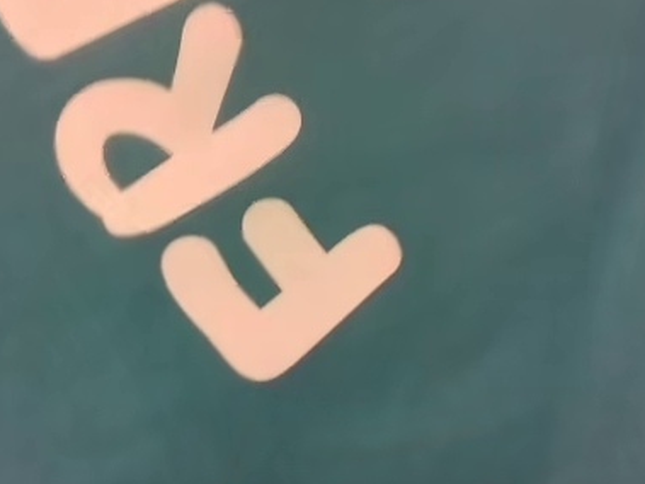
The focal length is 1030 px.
The range from the camera to the letters at pixel (205, 172) is 20.9cm.
From the lens, point (399, 433) is about 21.5cm away.
The camera is separated from point (625, 69) by 25.2cm.
